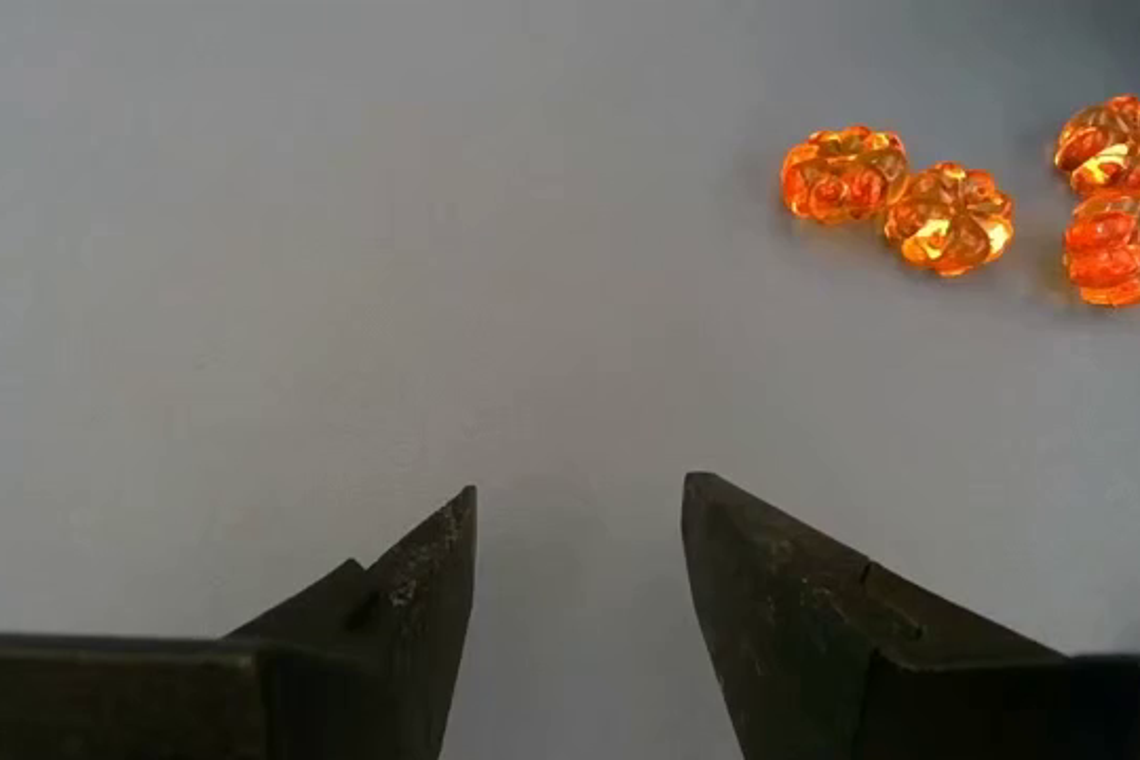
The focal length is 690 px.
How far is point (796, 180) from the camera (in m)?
0.152
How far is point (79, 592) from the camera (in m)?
0.127
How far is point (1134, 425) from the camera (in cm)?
14.4
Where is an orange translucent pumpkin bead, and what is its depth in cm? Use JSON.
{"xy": [845, 169], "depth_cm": 14.8}
